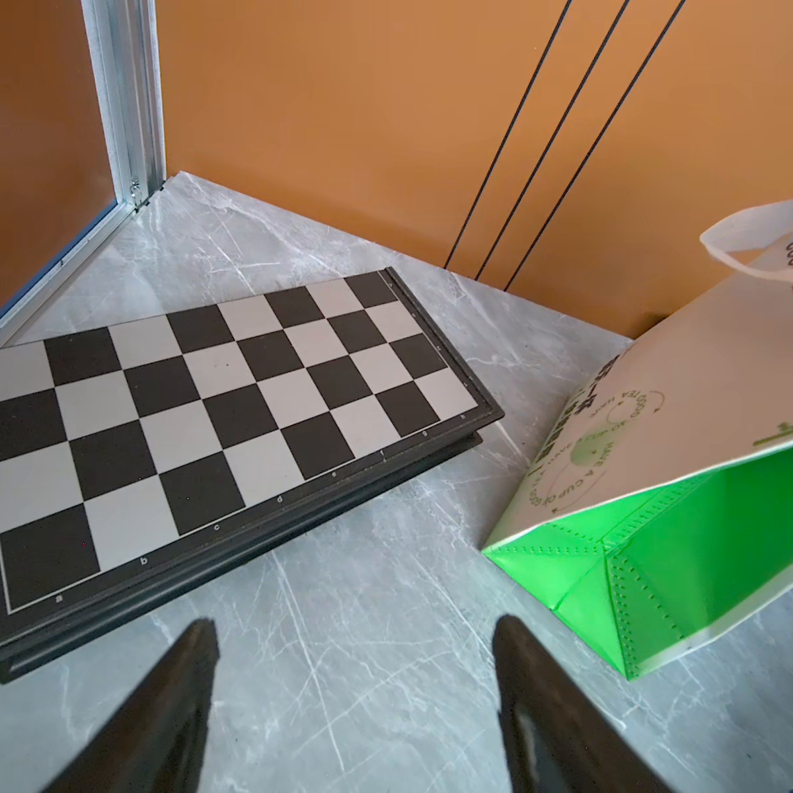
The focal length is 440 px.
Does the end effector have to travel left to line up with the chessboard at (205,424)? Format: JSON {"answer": true}
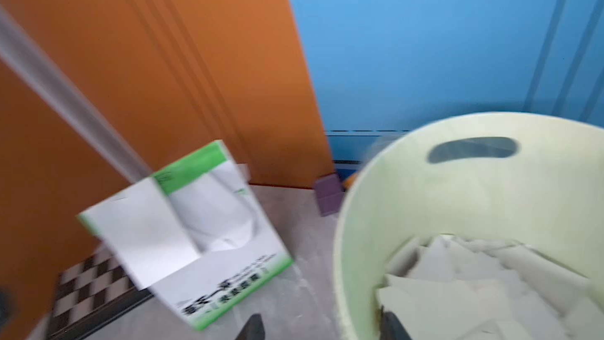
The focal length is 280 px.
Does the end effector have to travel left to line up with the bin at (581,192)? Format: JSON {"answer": false}
